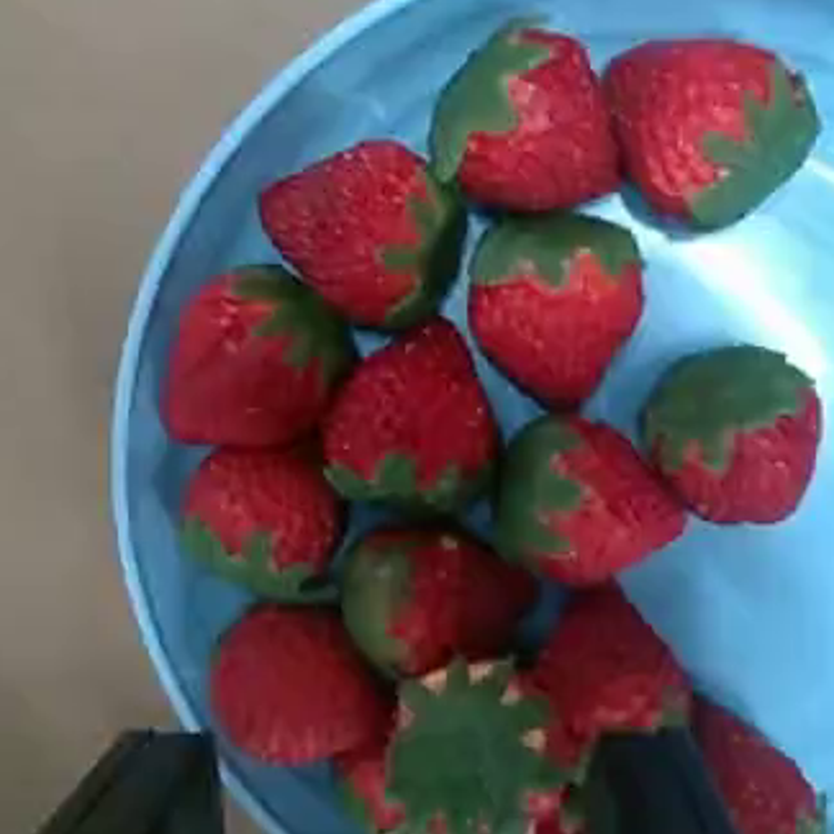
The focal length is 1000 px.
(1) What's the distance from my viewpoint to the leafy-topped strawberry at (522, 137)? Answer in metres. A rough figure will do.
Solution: 0.16 m.
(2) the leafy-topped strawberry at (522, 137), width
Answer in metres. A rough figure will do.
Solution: 0.03 m.
